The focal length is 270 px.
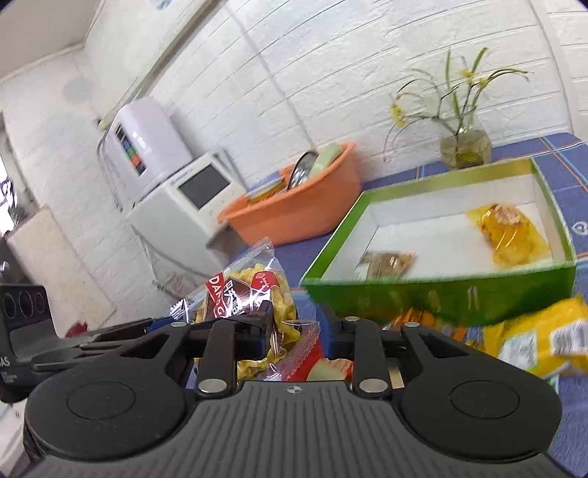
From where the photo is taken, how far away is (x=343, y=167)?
0.531 meters

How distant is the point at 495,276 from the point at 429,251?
171 mm

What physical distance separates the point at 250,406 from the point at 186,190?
772 mm

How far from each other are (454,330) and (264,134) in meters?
0.696

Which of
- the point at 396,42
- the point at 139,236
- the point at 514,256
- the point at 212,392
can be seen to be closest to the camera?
the point at 212,392

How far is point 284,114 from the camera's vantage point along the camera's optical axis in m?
0.675

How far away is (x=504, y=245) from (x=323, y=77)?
538 millimetres

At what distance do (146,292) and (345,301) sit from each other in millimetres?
1028

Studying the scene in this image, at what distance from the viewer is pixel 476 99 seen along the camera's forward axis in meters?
0.360

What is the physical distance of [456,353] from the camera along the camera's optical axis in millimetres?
67

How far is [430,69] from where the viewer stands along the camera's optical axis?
44.3cm

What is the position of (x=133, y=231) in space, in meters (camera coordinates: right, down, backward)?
(-0.693, -0.032, -1.025)

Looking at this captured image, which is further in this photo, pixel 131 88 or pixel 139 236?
pixel 139 236

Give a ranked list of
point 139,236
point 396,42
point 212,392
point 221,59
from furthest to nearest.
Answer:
point 139,236, point 221,59, point 396,42, point 212,392

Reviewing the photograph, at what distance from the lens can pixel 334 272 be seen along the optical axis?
344mm

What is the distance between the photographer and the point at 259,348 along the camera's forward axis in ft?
0.301

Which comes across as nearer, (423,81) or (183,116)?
(423,81)

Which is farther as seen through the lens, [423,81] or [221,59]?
[221,59]

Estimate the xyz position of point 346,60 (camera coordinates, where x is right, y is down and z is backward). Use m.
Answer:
(0.115, -0.401, -0.516)

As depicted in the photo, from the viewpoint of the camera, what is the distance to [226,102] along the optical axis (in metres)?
0.726

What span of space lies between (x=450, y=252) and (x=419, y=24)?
1.538 feet

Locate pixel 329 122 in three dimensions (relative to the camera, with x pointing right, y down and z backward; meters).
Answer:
(0.084, -0.288, -0.635)

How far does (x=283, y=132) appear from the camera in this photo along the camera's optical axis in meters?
0.712
